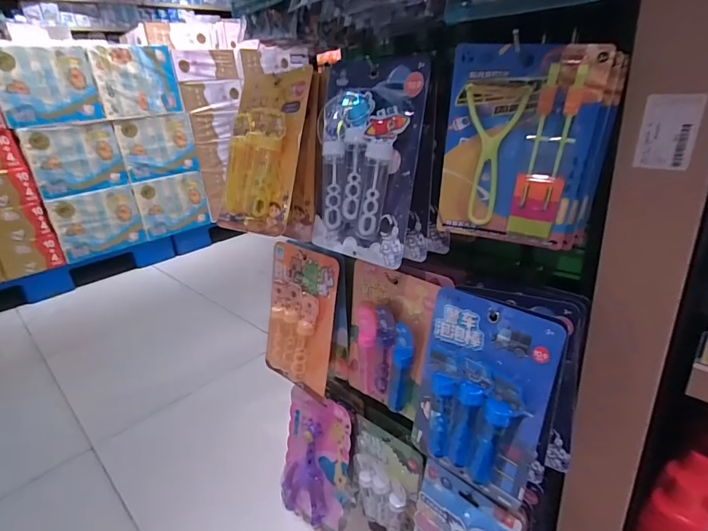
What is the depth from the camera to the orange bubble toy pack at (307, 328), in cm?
62.6
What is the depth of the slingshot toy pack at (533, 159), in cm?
38.8
